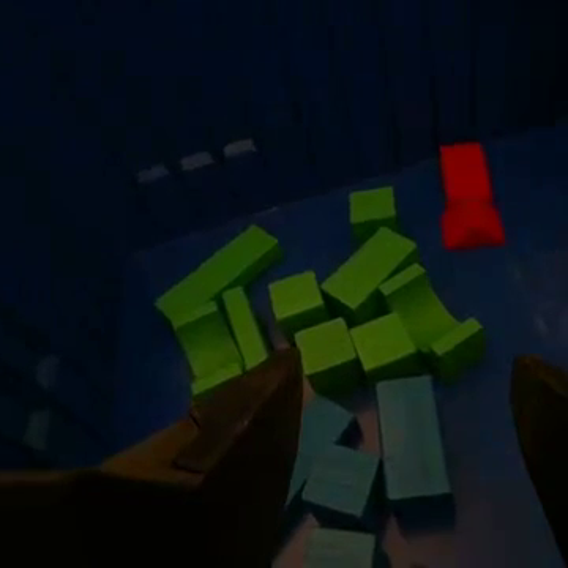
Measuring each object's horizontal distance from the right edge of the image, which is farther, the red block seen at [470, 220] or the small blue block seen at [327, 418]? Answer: The small blue block.
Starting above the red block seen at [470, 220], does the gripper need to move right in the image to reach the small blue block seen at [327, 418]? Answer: No.
